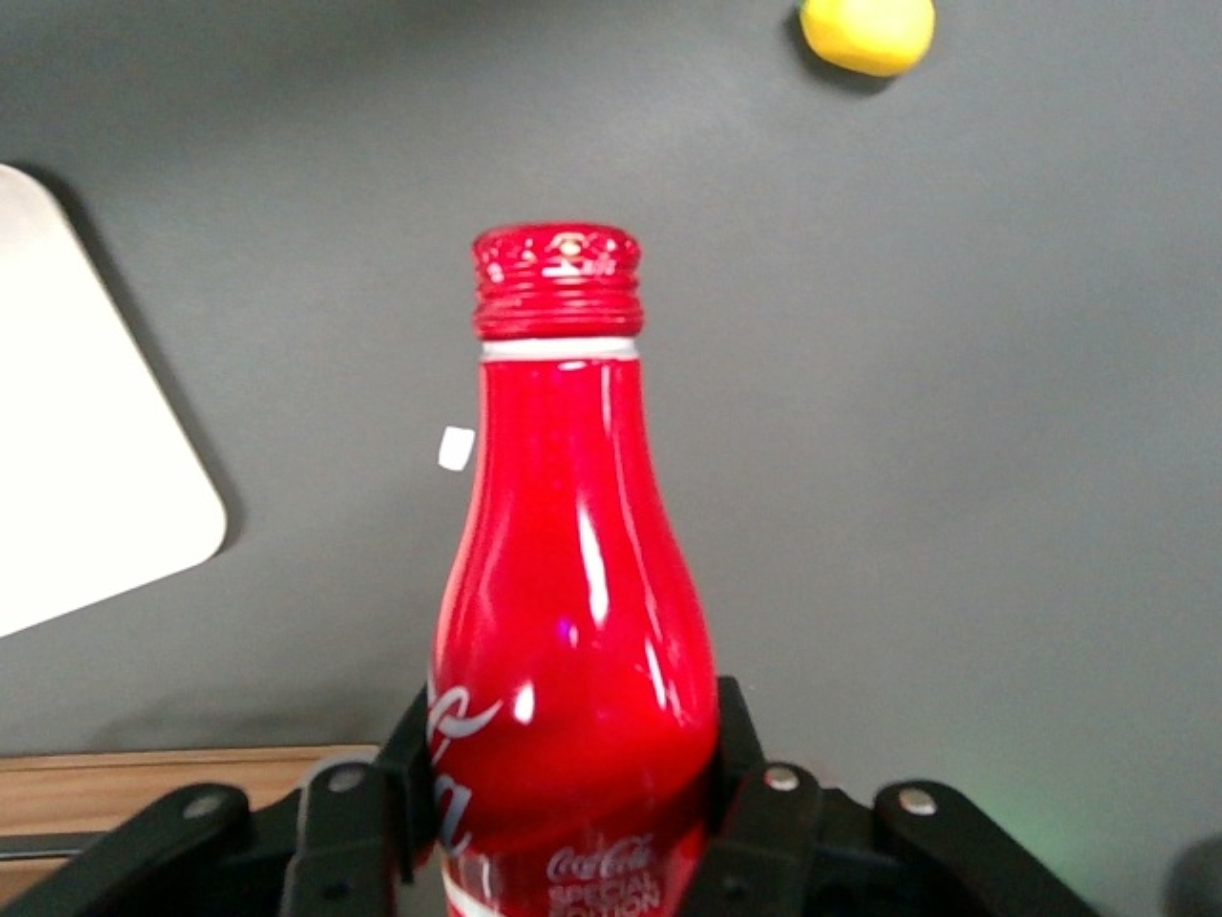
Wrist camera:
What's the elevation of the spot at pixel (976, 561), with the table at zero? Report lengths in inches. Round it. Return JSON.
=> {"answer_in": 0}
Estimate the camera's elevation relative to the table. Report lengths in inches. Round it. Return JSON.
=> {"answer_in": 20}
